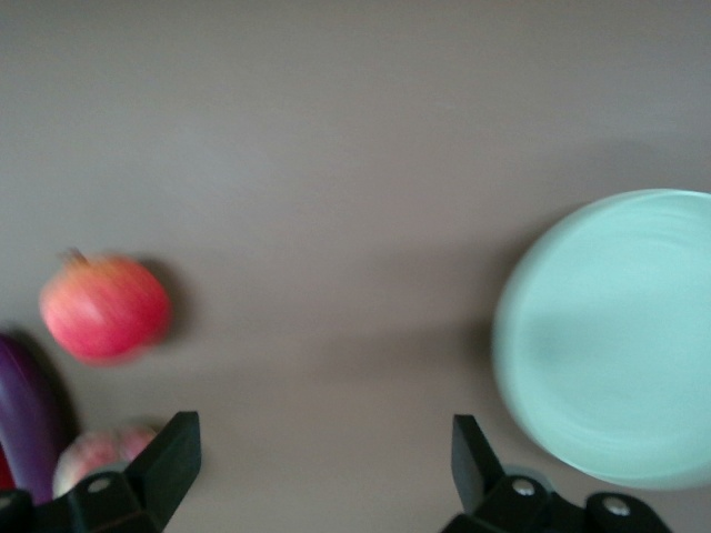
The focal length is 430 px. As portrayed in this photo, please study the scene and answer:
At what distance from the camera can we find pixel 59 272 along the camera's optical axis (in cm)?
35.4

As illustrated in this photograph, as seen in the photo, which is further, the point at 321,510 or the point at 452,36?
the point at 321,510

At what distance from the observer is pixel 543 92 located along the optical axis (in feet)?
1.03

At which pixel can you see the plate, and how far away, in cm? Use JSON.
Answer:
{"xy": [611, 332], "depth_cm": 32.6}

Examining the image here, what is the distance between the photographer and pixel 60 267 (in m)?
0.35

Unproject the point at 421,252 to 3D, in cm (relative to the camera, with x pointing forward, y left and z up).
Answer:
(33.3, -4.9, 1.2)

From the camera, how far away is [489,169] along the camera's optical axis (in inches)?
12.72

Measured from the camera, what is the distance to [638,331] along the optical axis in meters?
0.33

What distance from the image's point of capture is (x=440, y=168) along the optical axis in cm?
32.5

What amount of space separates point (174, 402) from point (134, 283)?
11.5cm

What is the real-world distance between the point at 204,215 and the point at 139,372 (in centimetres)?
14.5

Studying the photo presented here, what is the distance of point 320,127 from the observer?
327 millimetres

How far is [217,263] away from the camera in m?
0.34

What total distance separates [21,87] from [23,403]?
251 mm

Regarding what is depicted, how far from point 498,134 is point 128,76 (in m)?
0.29

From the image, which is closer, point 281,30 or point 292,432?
point 281,30

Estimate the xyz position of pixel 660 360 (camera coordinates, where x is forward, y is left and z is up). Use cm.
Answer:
(32.6, -23.2, -7.1)
